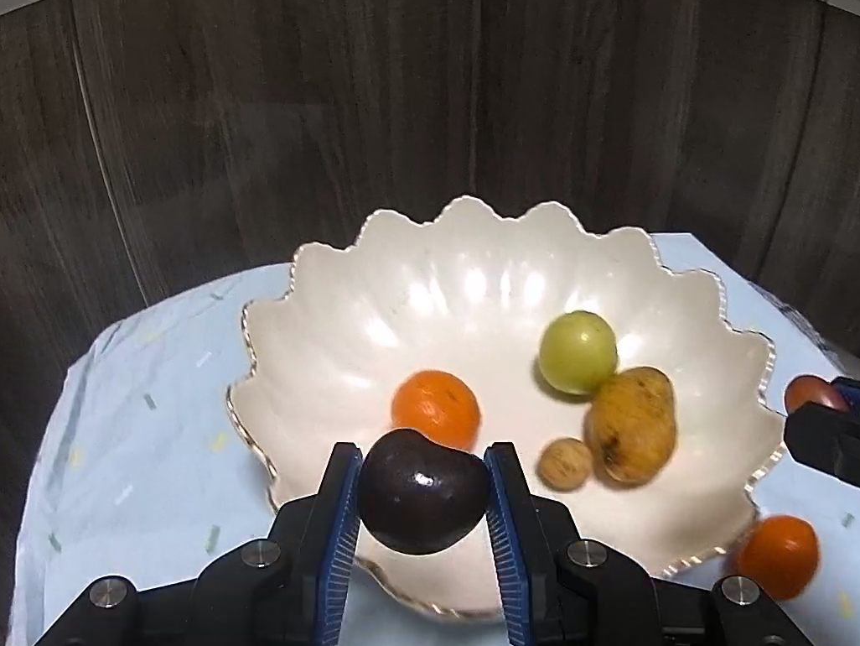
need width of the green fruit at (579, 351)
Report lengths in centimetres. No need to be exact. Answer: around 4 centimetres
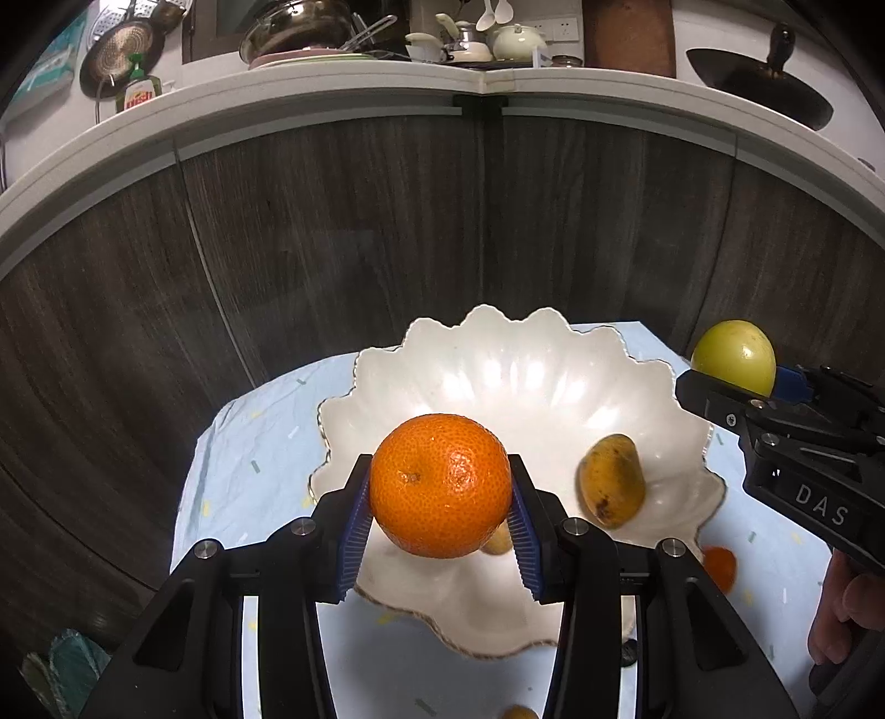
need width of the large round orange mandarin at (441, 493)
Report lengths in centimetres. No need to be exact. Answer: around 4 centimetres
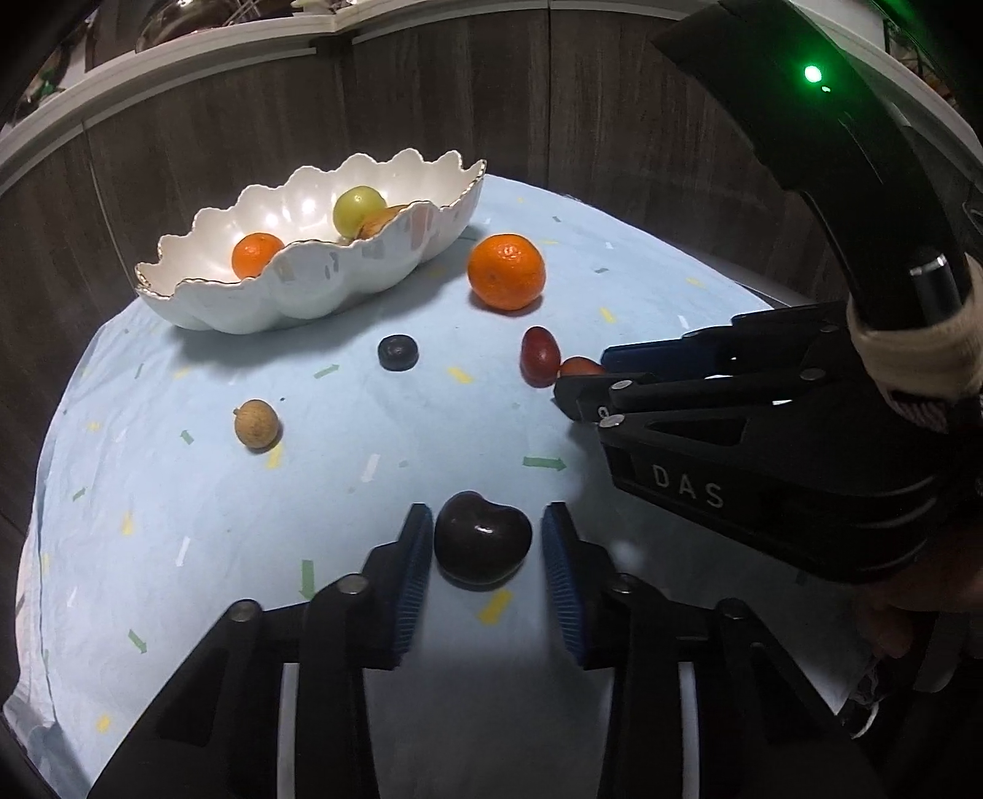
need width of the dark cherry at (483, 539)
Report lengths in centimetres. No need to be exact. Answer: around 3 centimetres
